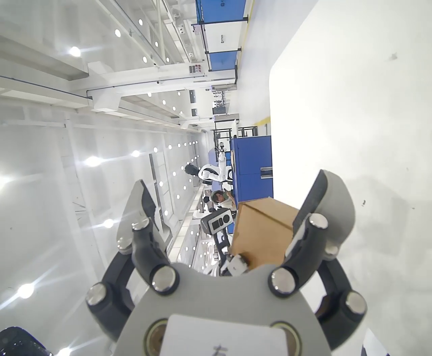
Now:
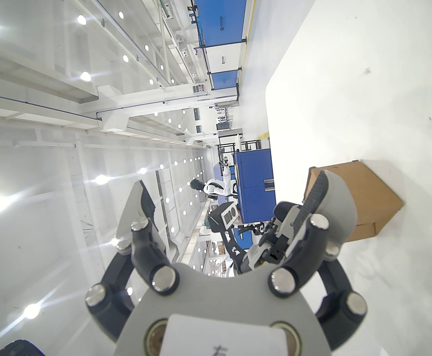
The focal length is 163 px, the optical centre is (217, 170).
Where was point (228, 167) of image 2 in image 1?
[224, 153]
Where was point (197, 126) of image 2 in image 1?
[193, 110]
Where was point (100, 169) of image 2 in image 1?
[92, 151]
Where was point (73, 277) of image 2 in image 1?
[67, 258]
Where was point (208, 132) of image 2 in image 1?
[204, 116]
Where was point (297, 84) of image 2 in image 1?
[307, 68]
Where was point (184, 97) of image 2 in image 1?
[179, 78]
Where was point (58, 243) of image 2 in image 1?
[51, 225]
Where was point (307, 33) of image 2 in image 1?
[323, 13]
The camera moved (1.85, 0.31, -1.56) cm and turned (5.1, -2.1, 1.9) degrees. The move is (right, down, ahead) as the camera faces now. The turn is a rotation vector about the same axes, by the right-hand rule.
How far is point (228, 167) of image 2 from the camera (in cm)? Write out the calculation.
Same point in image 1: (224, 153)
Lens distortion: small
Without the rotation = (224, 153) rotated by (-5.1, 2.1, -1.9) degrees = (230, 167)
Shift in x = 230 − 228 = 2 px, too small to triangulate
Depth ≈ 222.6 cm
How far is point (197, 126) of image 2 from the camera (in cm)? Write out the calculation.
Same point in image 1: (193, 110)
Lens distortion: small
Without the rotation = (193, 110) rotated by (-5.1, 2.1, -1.9) degrees = (198, 127)
Shift in x = 198 − 197 = 1 px, too small to triangulate
Depth ≈ 604.0 cm
